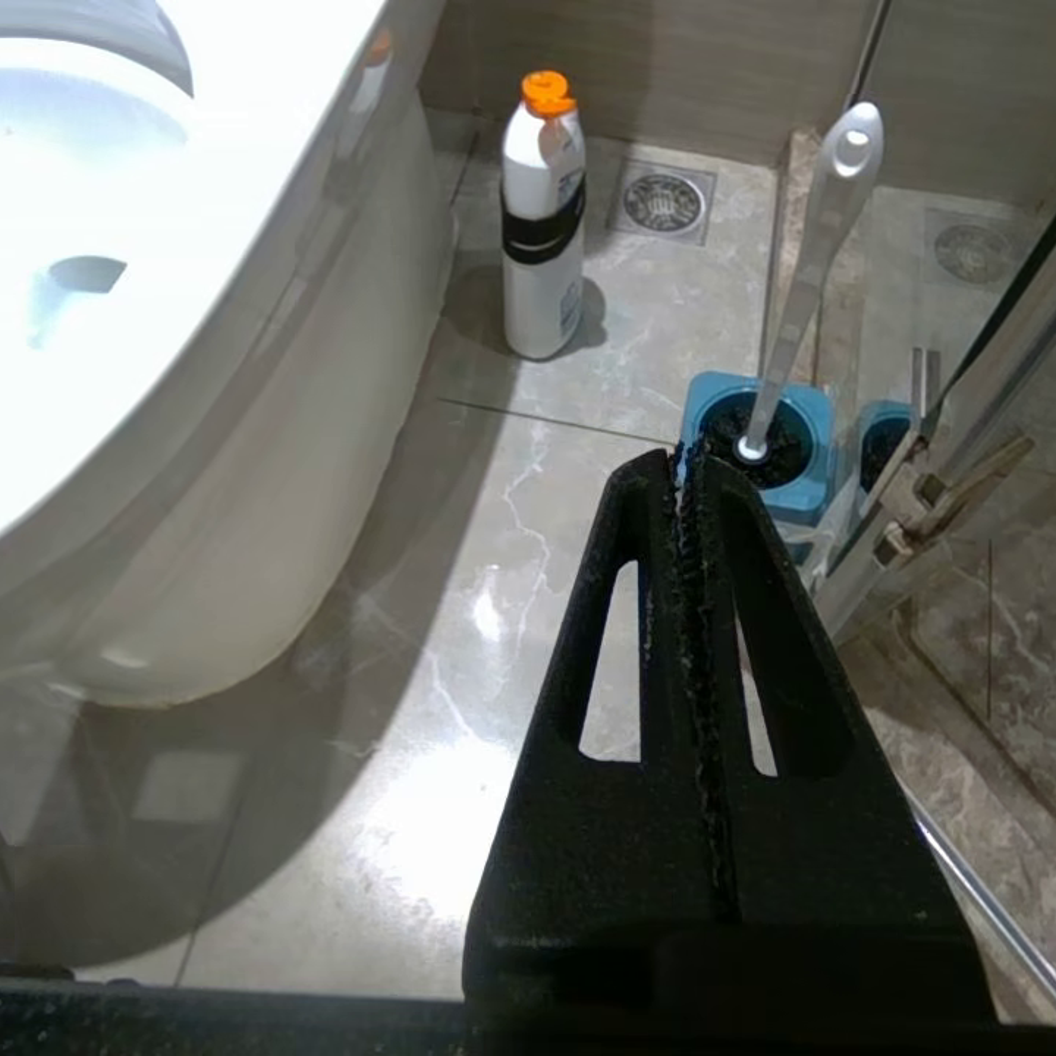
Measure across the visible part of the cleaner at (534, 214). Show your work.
Physical span ≈ 6.2 cm
Edge pixels: (502, 214), (583, 214)
Span in pixels = 583 − 502 = 81 px
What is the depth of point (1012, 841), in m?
0.63
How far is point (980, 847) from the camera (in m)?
0.62
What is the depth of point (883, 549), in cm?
50.0
